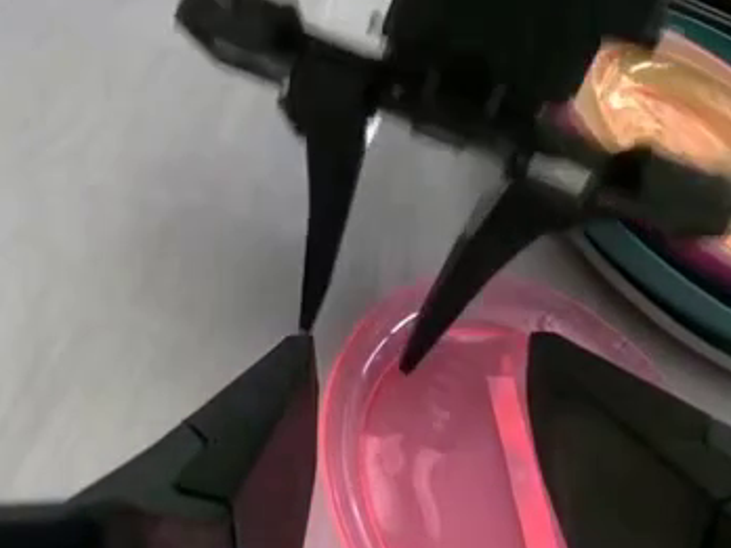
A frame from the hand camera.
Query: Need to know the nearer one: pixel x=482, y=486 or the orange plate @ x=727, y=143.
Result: Pixel x=482, y=486
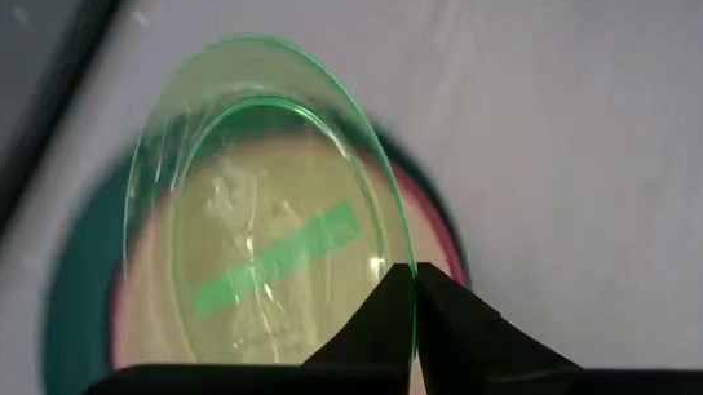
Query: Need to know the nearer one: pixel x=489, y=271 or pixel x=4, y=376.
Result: Pixel x=489, y=271
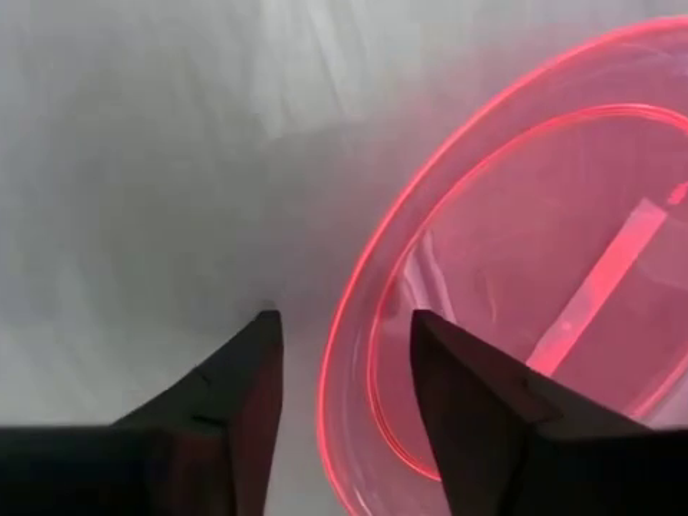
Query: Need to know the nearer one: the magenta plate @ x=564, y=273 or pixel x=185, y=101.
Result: Pixel x=185, y=101
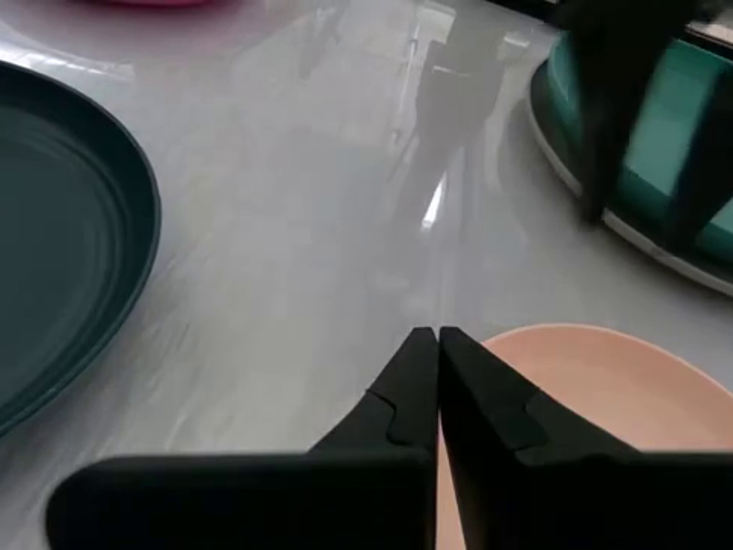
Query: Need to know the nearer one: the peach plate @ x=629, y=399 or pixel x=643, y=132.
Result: The peach plate @ x=629, y=399
